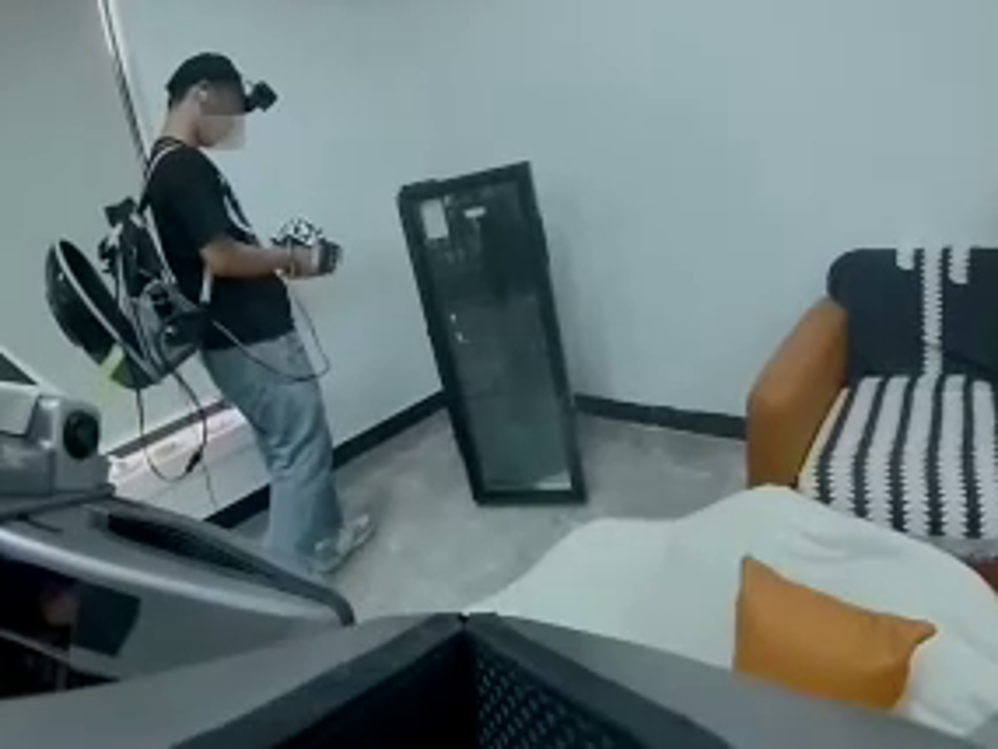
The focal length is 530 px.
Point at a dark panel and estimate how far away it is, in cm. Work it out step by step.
Pixel: (495, 323)
Endpoints: (437, 356), (557, 329)
Size in pixels = √((557 - 437)² + (356 - 329)²) = 123 px
Physical size ≈ 37.2 cm
Depth = focal length × physical size / size in pixels = 530 × 37.2 / 123 = 160.3 cm
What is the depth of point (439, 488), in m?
1.950
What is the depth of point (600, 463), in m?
1.825
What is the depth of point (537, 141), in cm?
184.0
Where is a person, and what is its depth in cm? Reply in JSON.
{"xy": [232, 323], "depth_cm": 131.3}
